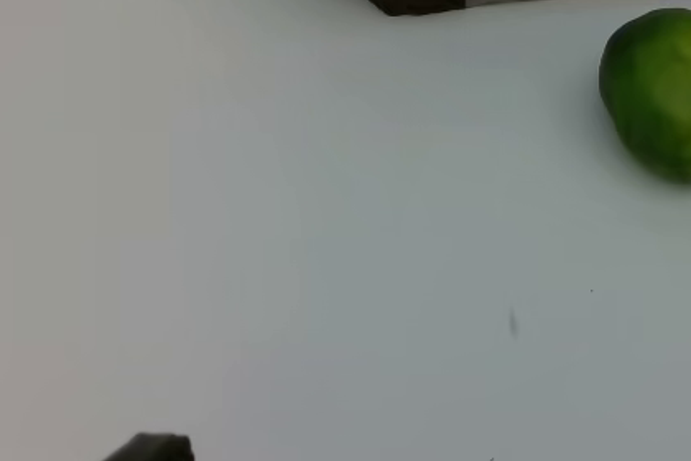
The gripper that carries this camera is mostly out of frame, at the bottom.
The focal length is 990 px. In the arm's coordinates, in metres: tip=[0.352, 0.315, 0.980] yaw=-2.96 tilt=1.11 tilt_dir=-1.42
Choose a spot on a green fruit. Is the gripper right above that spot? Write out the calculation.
Green fruit: at (673, 91)
Going straight down, the gripper lands: below the picture
Gap right in the picture ≈ 0.091 m
Gap up in the picture ≈ 0.269 m
Picture right, in the arm's axes = (cos(yaw), sin(yaw)) = (cos(-2.96), sin(-2.96)) = (-0.984, -0.181)
Picture up, in the arm's axes = (-sin(yaw), cos(yaw)) = (0.181, -0.984)
Move = gap right × picture right + gap up × picture up = 0.091 × (-0.984, -0.181) + 0.269 × (0.181, -0.984) = (-0.041, -0.281) m
New position = tip + move = (0.352, 0.315) + (-0.041, -0.281) = (0.311, 0.034) m
Distance to move = √((-0.041)² + (-0.281)²) = 0.284 m
Lined up (within 0.02 m)? 0.284 ≥ 0.02, so no
